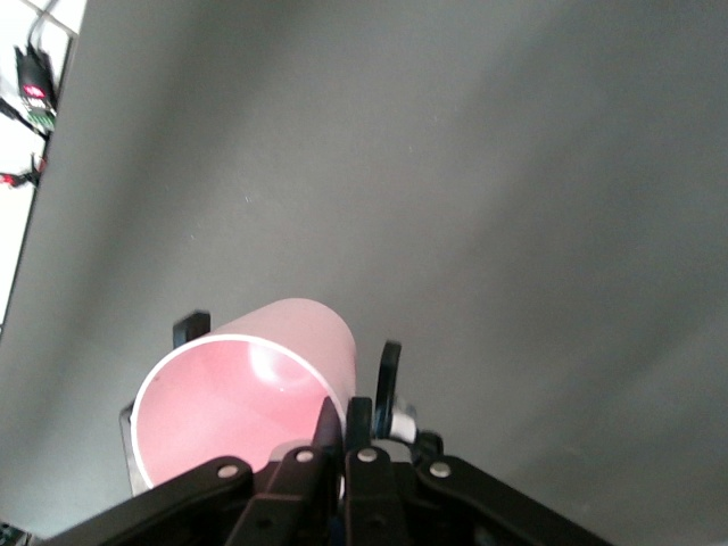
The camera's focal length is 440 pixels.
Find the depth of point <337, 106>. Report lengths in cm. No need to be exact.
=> About 47 cm
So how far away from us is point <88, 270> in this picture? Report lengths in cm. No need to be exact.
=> About 63 cm
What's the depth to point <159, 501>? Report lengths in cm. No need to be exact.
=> About 10 cm
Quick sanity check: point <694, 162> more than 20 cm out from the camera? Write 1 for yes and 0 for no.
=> 1
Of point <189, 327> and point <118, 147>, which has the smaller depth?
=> Point <189, 327>
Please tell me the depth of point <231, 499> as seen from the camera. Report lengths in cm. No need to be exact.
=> About 11 cm
